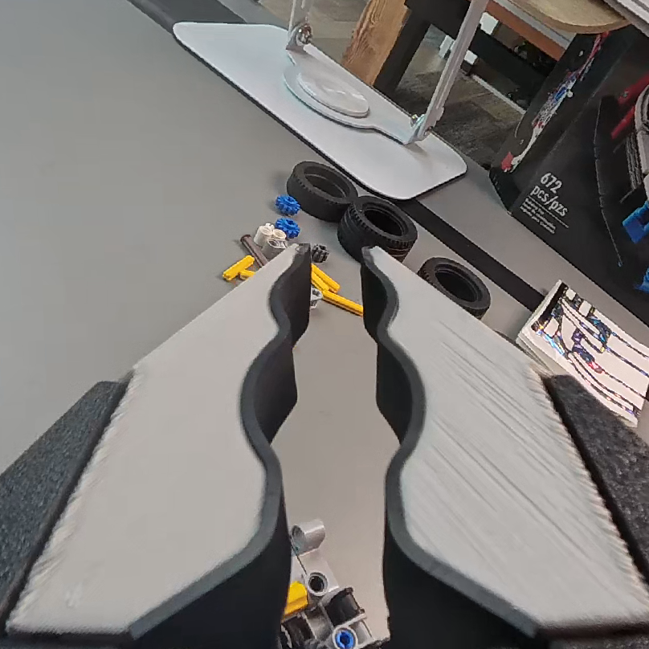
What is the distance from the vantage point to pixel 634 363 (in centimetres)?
40.6

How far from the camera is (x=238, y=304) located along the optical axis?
4.46 inches

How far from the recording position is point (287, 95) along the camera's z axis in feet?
1.598

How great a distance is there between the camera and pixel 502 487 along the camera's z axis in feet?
0.256

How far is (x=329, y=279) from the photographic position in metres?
0.333

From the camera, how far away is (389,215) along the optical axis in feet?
1.258

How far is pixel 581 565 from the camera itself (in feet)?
0.226

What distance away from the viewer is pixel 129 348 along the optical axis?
0.816ft

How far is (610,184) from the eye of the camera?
46.8 centimetres
